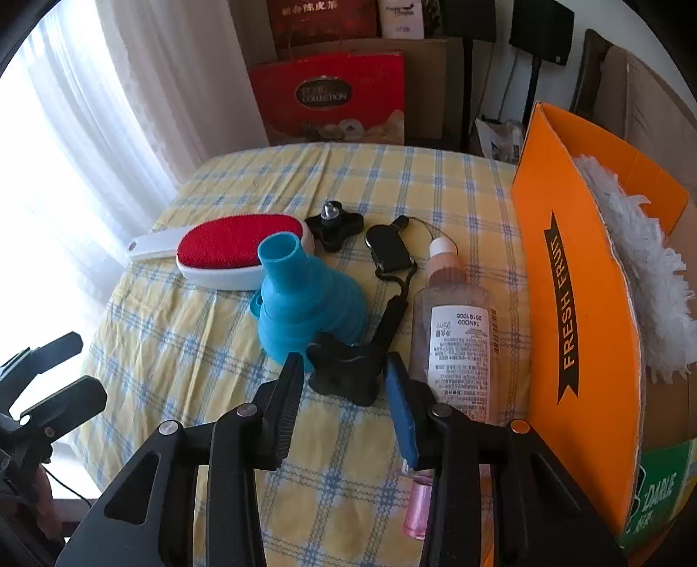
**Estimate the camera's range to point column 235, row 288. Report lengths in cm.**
16.9cm

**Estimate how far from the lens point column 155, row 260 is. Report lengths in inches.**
8.4in

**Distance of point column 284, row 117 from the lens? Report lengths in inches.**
19.4in

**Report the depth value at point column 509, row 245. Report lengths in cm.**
17.1cm

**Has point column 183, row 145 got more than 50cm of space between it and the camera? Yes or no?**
No

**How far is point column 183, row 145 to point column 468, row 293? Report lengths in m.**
0.373m

